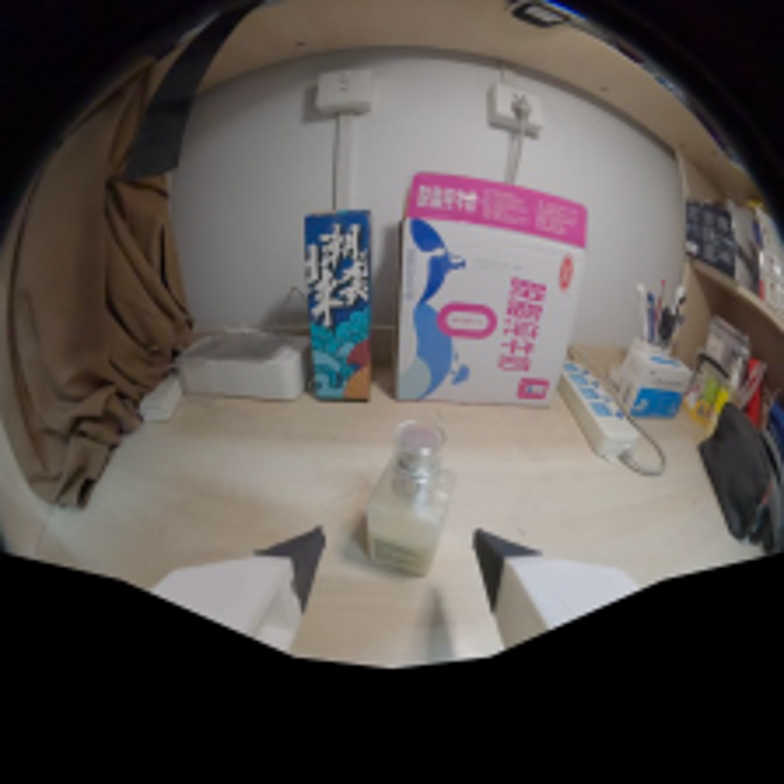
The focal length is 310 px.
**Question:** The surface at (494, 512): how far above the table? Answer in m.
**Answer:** 0.000

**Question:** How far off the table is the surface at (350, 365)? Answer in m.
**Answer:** 0.054

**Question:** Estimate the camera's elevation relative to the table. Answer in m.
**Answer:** 0.215

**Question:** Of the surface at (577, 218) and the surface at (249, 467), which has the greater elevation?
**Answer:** surface at (577, 218)

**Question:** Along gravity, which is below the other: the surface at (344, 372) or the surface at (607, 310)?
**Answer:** surface at (344, 372)

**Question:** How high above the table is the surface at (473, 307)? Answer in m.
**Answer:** 0.132

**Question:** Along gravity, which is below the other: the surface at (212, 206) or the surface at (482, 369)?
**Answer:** surface at (482, 369)

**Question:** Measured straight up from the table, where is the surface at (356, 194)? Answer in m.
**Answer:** 0.276

